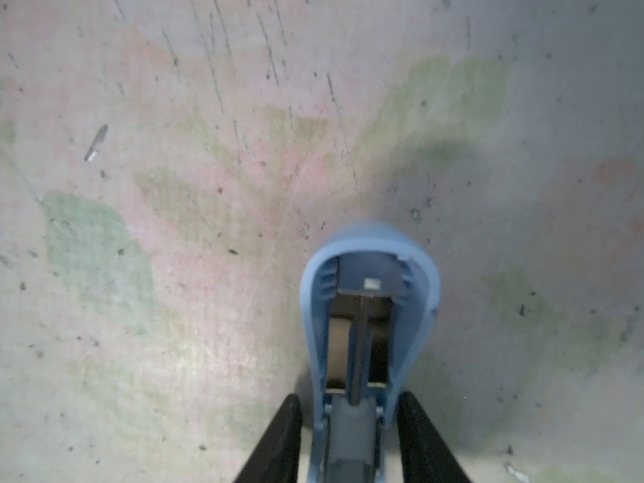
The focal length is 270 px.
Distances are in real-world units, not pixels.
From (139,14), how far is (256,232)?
6.9 cm

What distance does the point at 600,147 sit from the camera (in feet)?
0.26

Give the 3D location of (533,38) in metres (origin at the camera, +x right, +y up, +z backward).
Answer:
(0.063, 0.057, -0.078)

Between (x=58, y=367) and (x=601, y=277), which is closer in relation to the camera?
(x=601, y=277)

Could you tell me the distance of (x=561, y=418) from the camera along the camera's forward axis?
88 millimetres

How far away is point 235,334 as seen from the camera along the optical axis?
0.10 metres

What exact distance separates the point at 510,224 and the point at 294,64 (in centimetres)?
8.3

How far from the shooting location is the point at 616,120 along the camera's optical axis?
0.08 metres

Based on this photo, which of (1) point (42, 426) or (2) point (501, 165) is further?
(1) point (42, 426)

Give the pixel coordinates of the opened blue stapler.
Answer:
(371,250)

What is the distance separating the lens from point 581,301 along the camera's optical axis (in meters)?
0.08

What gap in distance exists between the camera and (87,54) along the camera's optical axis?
9.2 cm

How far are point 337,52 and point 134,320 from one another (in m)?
0.11

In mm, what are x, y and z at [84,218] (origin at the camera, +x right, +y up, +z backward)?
(-78, 7, -97)

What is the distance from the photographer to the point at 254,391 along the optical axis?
0.321 ft

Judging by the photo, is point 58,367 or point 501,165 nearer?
point 501,165

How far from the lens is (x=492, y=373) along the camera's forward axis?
3.49 inches

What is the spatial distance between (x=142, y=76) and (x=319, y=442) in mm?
119
